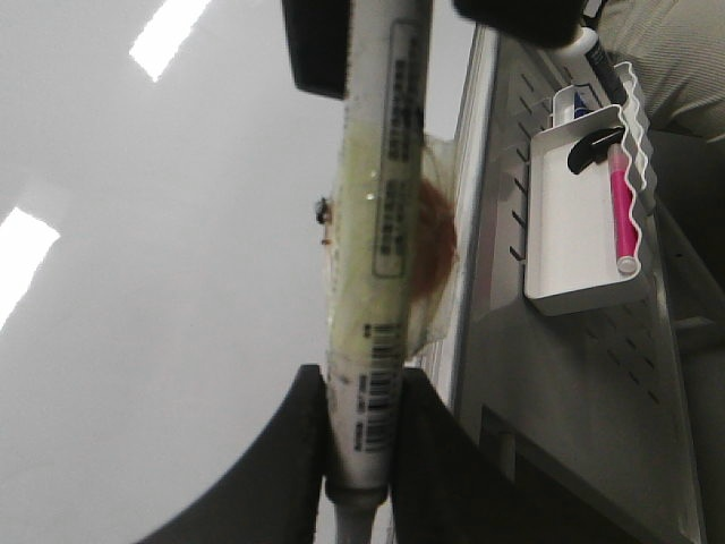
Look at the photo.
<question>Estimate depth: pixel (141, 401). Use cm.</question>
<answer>Its depth is about 22.9cm.</answer>
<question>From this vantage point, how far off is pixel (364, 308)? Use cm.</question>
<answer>About 9.8cm from the camera.</answer>
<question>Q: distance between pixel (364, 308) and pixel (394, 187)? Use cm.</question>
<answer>~2.2cm</answer>
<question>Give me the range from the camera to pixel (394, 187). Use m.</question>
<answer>I'd estimate 0.096m.</answer>
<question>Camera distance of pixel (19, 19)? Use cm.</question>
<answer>Around 35.5cm.</answer>
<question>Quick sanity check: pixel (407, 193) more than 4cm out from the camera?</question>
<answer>Yep.</answer>
